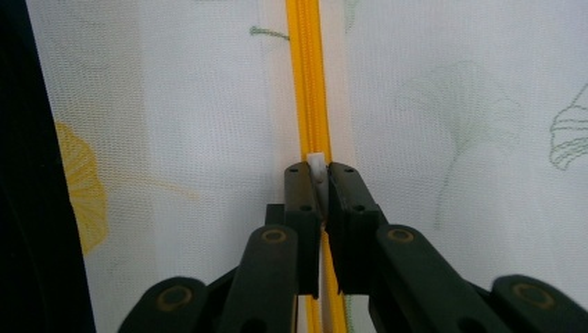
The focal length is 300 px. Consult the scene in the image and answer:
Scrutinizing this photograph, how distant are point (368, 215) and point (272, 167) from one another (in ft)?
0.135

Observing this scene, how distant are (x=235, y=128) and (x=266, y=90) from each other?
0.019m

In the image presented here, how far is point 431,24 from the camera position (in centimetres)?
11.2

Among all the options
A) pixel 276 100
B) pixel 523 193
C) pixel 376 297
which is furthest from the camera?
pixel 523 193

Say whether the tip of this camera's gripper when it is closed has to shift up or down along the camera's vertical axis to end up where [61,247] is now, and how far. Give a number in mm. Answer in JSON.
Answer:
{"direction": "down", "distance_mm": 24}

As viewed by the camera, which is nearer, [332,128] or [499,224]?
[332,128]

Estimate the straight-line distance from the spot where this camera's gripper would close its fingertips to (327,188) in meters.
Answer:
0.021

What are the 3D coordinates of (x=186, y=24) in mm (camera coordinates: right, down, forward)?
(-38, -51, 108)

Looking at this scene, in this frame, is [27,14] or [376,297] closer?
[376,297]

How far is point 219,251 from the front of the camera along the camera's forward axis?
11.7 centimetres

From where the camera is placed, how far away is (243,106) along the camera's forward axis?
114mm

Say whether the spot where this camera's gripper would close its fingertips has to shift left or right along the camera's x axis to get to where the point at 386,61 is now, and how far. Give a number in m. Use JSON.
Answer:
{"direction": "right", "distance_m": 0.027}

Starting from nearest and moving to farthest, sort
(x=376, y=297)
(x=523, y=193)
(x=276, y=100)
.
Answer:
(x=376, y=297)
(x=276, y=100)
(x=523, y=193)

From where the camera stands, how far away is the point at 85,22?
105 mm

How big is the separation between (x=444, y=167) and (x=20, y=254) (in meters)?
0.168

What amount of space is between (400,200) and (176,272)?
3.71 inches

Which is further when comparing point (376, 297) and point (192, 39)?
point (192, 39)

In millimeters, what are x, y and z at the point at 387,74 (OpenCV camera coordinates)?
(37, -36, 117)

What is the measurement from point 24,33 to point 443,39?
0.150 meters

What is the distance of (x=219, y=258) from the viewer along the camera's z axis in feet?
0.383

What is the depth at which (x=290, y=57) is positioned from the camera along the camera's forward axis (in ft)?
0.318

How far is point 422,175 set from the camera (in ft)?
0.404

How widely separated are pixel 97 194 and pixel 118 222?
0.013 meters

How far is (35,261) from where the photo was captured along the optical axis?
0.114 m

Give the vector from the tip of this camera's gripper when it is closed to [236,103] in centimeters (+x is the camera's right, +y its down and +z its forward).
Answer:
(-3.0, -3.0, 0.1)

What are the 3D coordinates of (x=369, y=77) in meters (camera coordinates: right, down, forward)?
(0.030, -0.035, 0.118)

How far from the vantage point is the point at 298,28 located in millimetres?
95
